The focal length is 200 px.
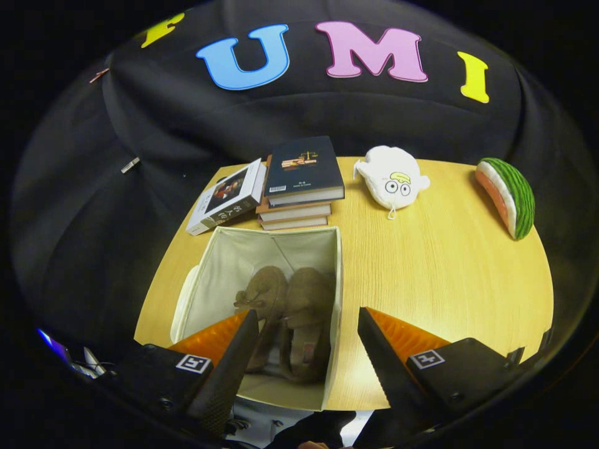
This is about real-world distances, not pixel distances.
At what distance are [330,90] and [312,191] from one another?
46.9 cm

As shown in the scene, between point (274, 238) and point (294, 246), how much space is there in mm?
34

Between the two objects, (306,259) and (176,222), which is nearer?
(306,259)

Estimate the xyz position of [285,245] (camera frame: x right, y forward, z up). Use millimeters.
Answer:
(-21, 306, -36)

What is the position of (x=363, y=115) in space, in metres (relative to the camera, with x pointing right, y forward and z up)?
(0.218, 0.602, 0.444)

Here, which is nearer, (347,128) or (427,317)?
(427,317)

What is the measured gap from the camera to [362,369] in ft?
0.823

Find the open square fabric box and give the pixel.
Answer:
(336, 300)

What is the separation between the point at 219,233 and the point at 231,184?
0.943 ft

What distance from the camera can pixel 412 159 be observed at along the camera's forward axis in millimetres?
446

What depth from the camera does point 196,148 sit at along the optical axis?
741 millimetres

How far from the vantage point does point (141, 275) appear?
68.5 cm

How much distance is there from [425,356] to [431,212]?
0.480 meters

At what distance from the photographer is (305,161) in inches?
18.82

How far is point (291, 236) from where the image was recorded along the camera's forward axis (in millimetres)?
286

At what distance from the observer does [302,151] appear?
0.520m

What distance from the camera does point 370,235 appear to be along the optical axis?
439 mm

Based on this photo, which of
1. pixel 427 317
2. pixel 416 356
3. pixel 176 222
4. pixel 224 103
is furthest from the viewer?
pixel 176 222
